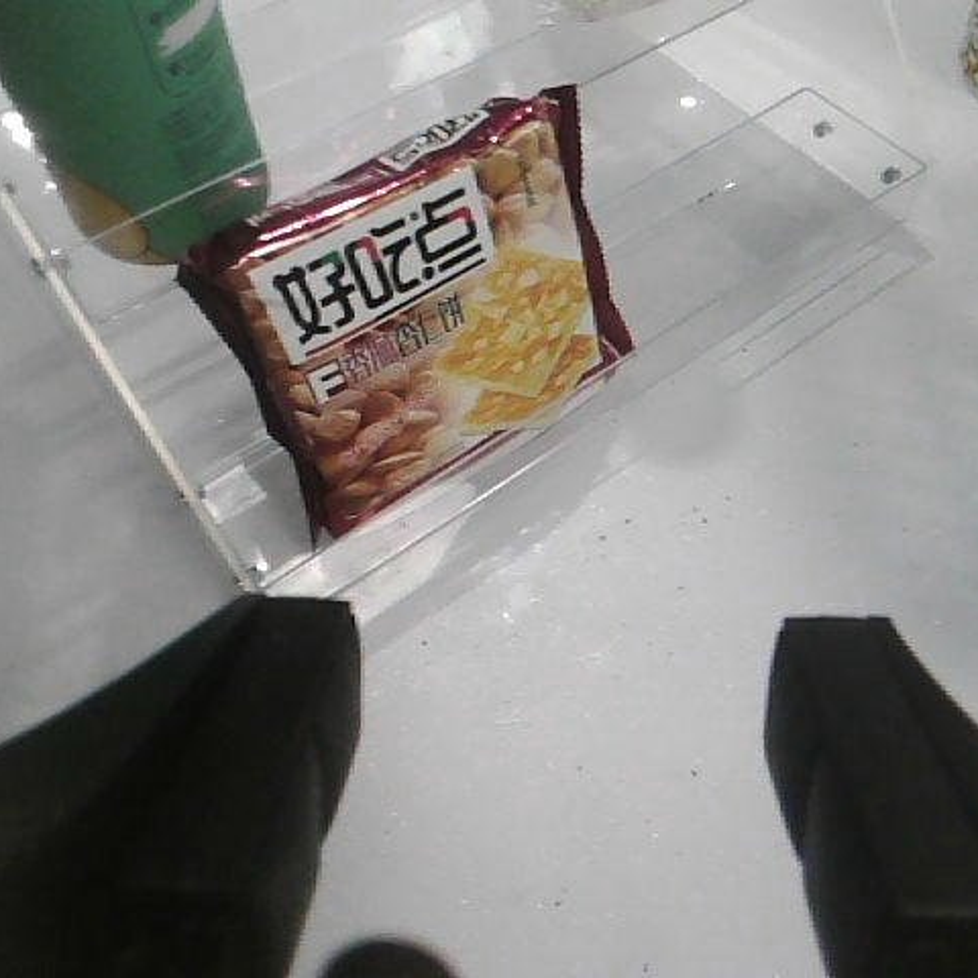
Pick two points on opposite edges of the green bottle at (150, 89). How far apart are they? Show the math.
True size ≈ 6.5 cm
Endpoints: (38, 148), (231, 47)
Size in pixels = √((231 − 38)² + (148 − 47)²) = 218 px
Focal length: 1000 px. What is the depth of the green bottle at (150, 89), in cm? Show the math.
Depth = focal length × true size / size in pixels = 1000 × 6.5 / 218 = 29.8 cm
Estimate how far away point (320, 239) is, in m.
0.31
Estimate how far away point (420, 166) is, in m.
0.32
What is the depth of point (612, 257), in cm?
47.5
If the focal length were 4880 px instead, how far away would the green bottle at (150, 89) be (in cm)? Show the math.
Depth = focal length × true size / size in pixels = 4880 × 6.5 / 218 = 145.5 cm
